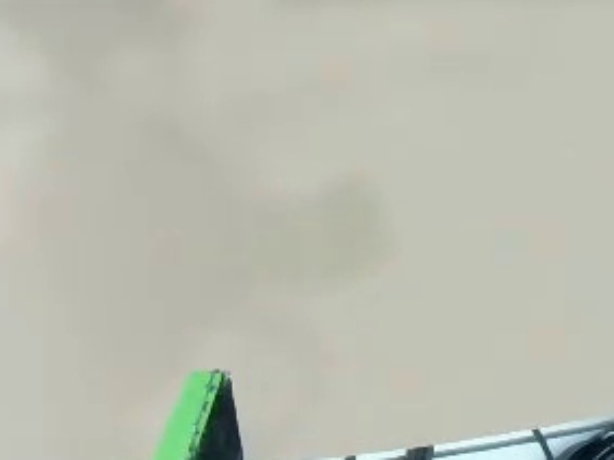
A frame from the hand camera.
<question>What's the z-distance of the surface at (463, 107) from the camera in cm?</question>
<answer>33.7 centimetres.</answer>
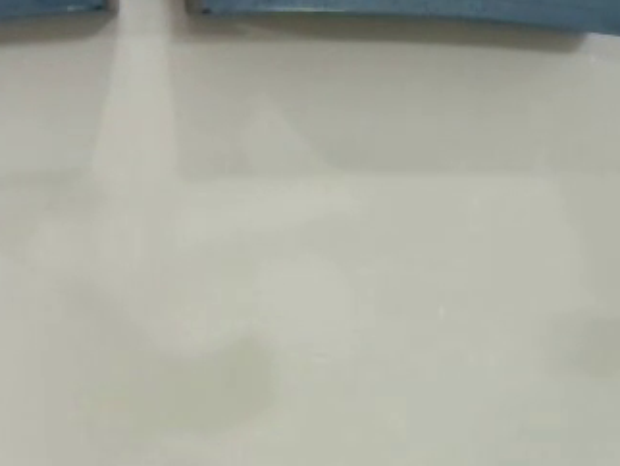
<question>What's the z-distance of the surface at (536, 260) from the camera in cm?</question>
<answer>36.7 centimetres.</answer>
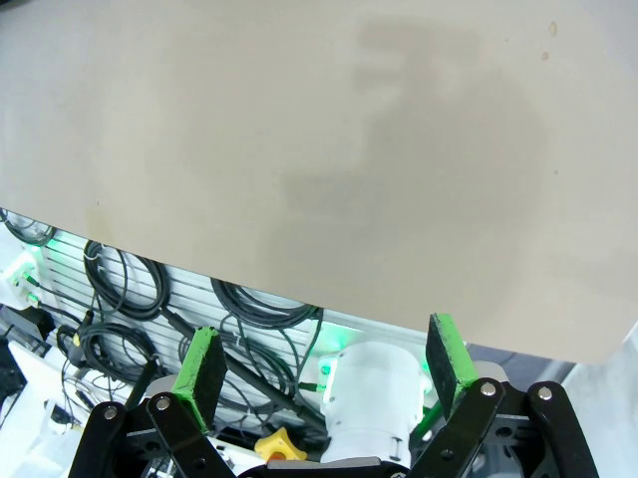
<question>What's the z-distance of the surface at (207, 121) from the camera in cm?</question>
<answer>26.8 centimetres.</answer>
